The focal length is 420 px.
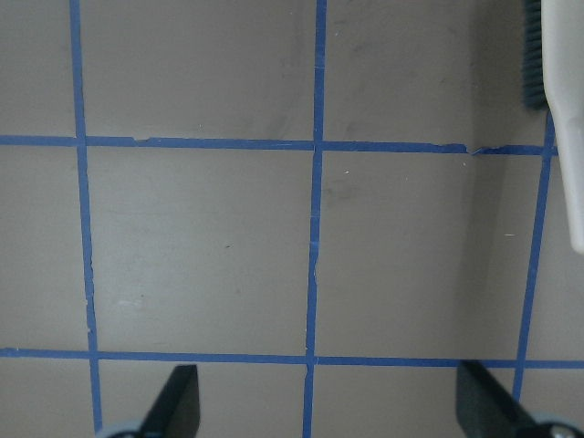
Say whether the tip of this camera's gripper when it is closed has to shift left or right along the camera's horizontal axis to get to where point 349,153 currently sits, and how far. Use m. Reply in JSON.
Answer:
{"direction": "right", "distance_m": 0.044}

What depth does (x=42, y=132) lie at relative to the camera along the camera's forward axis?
0.435 m

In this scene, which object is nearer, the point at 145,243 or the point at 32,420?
the point at 145,243

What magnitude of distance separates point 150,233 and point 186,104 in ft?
0.465

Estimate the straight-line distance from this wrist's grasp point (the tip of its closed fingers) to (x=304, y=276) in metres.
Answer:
0.302

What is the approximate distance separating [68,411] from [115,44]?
0.416 m

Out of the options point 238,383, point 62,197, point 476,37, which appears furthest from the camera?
point 238,383

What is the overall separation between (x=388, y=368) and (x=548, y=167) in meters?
0.278

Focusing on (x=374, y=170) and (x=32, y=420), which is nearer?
(x=374, y=170)

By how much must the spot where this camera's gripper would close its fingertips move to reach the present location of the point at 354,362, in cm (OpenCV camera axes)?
(5.4, 10.7, 32.0)

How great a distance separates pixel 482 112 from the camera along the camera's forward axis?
16.94 inches

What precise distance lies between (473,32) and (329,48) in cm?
14.2

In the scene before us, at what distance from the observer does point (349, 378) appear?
483 mm

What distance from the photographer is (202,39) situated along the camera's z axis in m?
0.418

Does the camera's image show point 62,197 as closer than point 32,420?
Yes

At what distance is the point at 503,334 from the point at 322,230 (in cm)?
23.6

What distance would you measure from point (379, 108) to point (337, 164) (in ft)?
0.233

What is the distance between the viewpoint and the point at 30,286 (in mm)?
465

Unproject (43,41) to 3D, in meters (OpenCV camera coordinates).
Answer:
(-0.253, -0.174, 0.418)

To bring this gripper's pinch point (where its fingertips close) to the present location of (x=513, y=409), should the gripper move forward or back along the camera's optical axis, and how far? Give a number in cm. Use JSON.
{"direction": "back", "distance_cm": 4.7}

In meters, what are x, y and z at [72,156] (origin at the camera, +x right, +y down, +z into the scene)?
(-0.234, -0.062, 0.439)

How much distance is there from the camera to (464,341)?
474 millimetres

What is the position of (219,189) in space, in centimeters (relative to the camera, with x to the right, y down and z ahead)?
(-8.2, -2.8, 44.5)

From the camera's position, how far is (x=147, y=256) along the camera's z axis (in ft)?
1.505

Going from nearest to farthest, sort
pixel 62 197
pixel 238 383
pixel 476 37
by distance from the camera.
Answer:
pixel 476 37
pixel 62 197
pixel 238 383

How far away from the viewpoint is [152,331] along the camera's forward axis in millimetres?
474

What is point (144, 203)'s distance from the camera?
0.448 m
